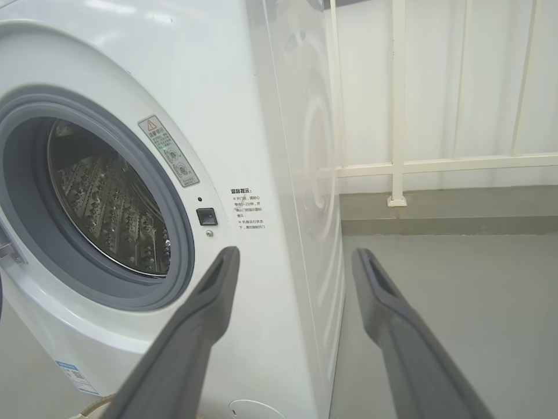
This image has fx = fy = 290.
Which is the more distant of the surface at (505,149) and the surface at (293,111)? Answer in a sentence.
I think the surface at (505,149).
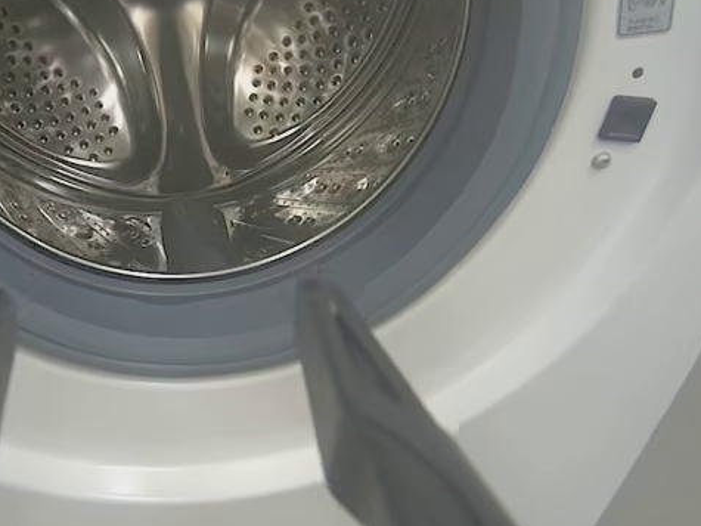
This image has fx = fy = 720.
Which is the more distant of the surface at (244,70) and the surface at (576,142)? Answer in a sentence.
I think the surface at (244,70).
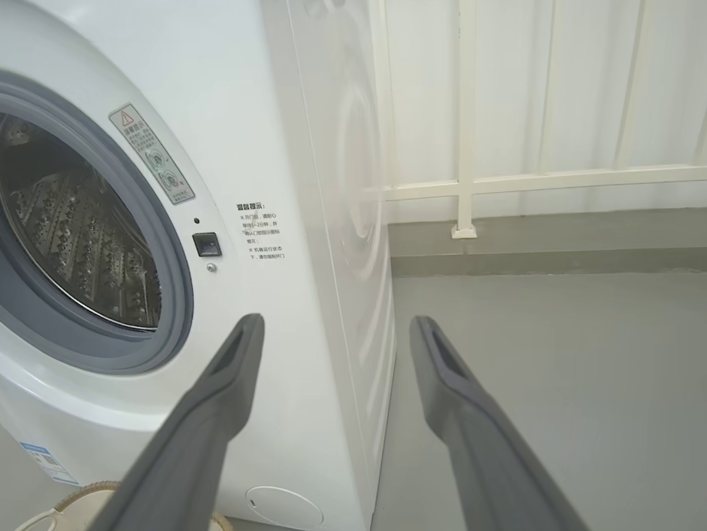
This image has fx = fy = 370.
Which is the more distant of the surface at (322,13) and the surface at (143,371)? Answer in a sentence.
I think the surface at (143,371).
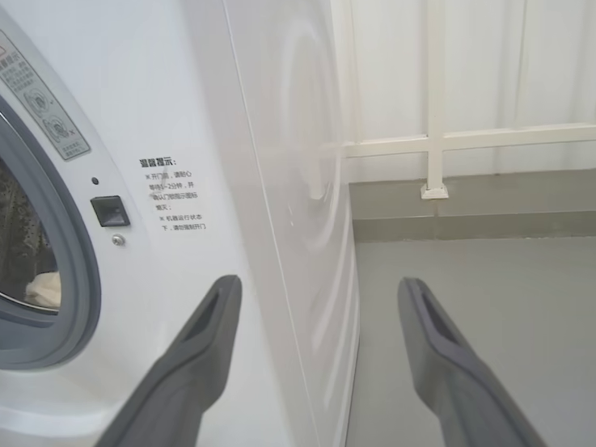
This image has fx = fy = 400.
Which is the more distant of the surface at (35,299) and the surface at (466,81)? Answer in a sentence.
I think the surface at (466,81).
